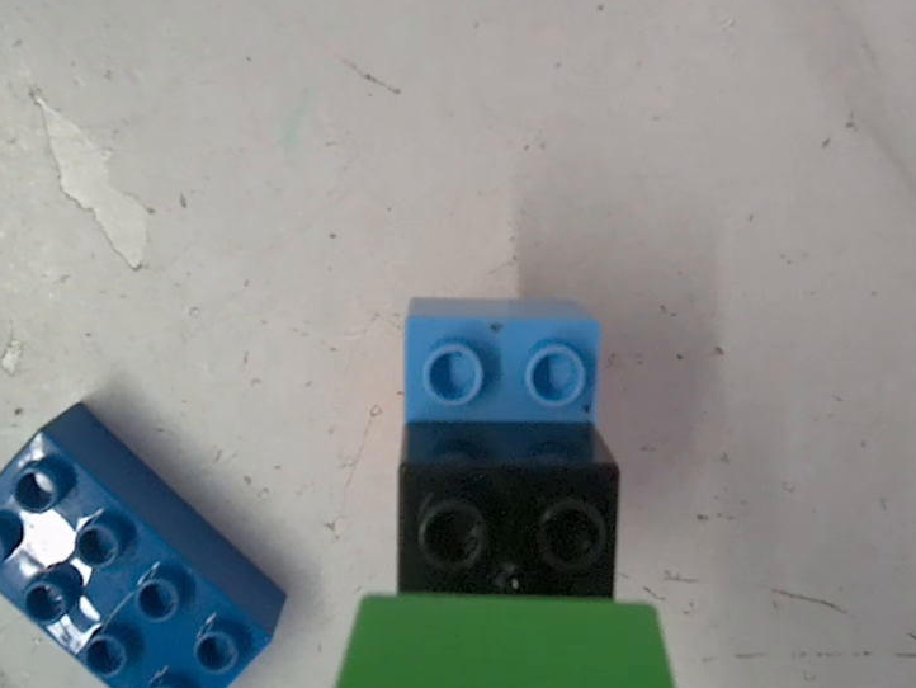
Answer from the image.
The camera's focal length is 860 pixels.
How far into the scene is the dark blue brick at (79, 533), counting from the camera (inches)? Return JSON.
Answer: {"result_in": 6.9}
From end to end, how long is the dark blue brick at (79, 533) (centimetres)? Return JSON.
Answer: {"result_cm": 6.2}
